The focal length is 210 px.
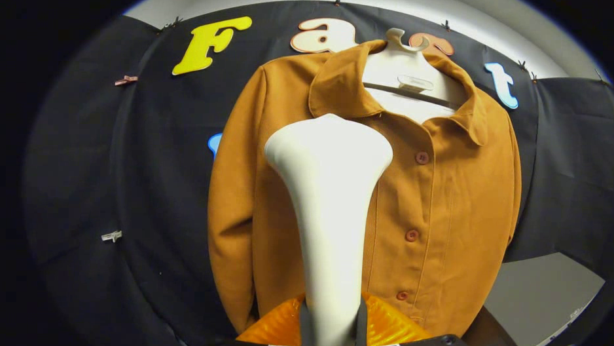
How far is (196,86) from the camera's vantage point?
601 millimetres

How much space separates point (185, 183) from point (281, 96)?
0.522 m

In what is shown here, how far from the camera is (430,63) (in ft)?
0.800

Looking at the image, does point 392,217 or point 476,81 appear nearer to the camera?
point 392,217

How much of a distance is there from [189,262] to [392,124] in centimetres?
75.9

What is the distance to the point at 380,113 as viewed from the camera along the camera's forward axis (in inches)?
7.98

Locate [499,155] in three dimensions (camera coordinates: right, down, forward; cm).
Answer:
(26.4, -4.1, 20.9)

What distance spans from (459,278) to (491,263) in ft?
0.202

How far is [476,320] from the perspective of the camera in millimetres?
181

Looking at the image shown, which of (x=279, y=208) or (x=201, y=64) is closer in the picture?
(x=279, y=208)

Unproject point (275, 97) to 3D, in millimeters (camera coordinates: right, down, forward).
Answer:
(-38, -99, 230)

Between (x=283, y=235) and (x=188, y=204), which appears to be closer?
(x=283, y=235)

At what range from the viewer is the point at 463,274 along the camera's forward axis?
202mm

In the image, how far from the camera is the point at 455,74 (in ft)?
0.710

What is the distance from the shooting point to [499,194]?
0.666 feet

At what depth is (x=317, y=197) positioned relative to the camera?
108mm

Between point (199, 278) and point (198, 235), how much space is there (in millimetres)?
200

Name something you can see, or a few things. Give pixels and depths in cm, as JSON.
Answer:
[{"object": "garment steamer", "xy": [330, 217], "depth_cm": 10.4}, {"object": "jacket", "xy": [435, 217], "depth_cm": 21.1}]
